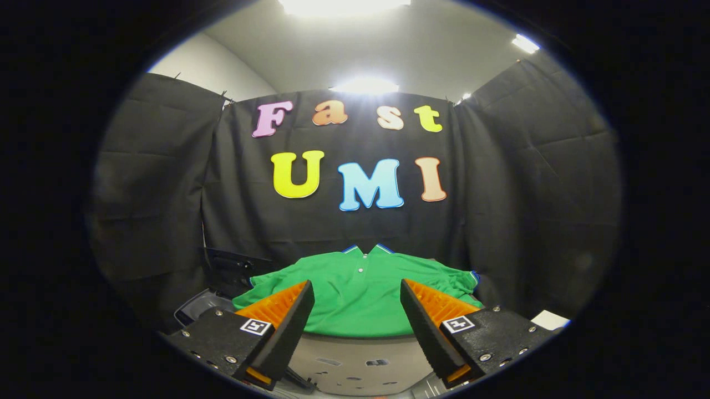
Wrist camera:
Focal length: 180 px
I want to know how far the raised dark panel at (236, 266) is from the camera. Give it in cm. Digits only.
45.5
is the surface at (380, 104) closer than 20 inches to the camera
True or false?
False
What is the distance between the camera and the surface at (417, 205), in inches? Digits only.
38.7
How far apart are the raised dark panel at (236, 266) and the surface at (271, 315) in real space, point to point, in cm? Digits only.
52.6
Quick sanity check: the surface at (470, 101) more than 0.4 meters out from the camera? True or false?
True
